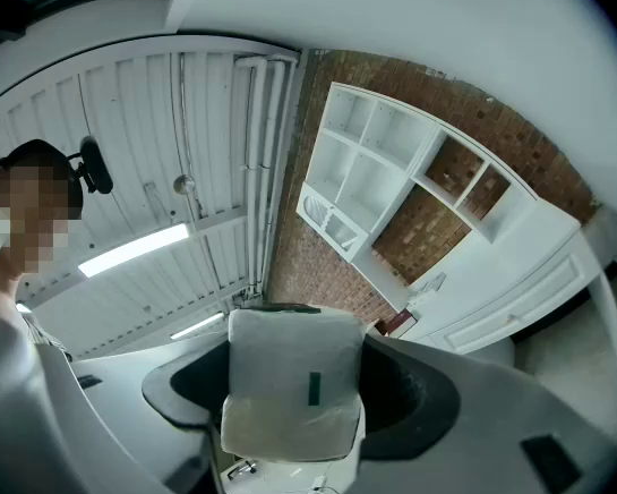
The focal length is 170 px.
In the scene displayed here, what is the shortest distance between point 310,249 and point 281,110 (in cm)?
150.2

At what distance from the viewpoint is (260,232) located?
2.33 meters

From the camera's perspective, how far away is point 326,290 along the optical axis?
209.8 cm

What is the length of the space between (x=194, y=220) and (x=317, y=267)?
1.65 meters

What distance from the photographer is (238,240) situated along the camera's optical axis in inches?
105.55

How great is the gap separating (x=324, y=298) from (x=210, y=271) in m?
1.95

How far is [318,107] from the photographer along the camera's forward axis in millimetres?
1249

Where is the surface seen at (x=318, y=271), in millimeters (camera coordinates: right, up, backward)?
(126, -299, -2091)

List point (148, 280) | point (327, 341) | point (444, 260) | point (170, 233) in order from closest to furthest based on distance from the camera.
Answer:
point (327, 341) < point (444, 260) < point (170, 233) < point (148, 280)

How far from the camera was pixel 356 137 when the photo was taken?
100.8 centimetres

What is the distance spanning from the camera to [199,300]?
3.00 m

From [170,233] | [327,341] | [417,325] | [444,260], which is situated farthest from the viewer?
[170,233]

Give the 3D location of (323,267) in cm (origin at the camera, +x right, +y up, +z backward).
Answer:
(17.2, -24.5, -199.3)

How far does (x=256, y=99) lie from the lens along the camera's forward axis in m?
1.09

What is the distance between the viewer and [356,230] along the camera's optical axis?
1.09 m

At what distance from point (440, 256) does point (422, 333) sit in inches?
25.26

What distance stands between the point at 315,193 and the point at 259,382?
126.6 centimetres

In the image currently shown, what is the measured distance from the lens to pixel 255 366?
0.07 meters

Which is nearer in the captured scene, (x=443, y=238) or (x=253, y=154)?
(x=443, y=238)

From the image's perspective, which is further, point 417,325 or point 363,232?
point 363,232

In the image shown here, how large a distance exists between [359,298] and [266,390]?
1807mm

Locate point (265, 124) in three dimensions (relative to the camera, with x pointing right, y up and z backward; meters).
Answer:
(-0.378, 1.124, -1.344)

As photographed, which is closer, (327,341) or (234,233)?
(327,341)
